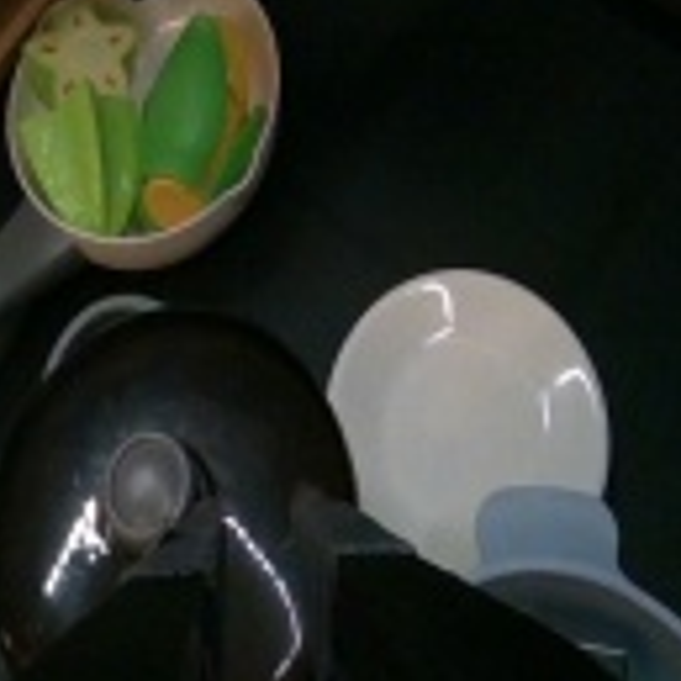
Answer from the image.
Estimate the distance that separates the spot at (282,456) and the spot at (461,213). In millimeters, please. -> 149 millimeters
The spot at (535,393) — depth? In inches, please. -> 12.9 inches
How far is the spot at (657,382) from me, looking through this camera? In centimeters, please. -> 33.1 centimeters
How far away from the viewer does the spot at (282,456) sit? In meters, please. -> 0.252 meters
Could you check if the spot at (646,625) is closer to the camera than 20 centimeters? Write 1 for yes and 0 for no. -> 0
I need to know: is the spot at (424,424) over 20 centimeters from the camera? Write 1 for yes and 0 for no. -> 1
